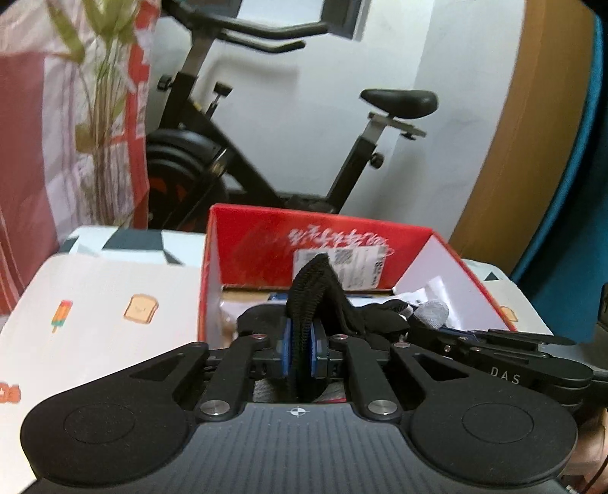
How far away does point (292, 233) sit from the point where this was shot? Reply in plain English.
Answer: The estimated depth of point (292, 233) from the camera is 340 mm.
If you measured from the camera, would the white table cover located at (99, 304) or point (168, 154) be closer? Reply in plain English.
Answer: Between the white table cover located at (99, 304) and point (168, 154), the lens is nearest to the white table cover located at (99, 304).
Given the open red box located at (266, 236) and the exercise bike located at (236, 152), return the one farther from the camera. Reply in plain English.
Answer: Of the open red box located at (266, 236) and the exercise bike located at (236, 152), the camera is farther from the exercise bike.
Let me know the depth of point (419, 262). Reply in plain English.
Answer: Point (419, 262) is at a depth of 398 mm.
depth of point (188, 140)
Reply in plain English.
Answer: In this image, the depth of point (188, 140) is roughly 752 mm.
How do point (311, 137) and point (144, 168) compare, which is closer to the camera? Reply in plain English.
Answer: Between point (144, 168) and point (311, 137), the nearer to the camera turns out to be point (144, 168).
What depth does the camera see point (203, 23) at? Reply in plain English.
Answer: Along the camera's viewing axis, point (203, 23) is 427 mm out.
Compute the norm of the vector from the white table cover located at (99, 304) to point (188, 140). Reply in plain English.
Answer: Taking depth into account, the white table cover located at (99, 304) and point (188, 140) are 610 mm apart.
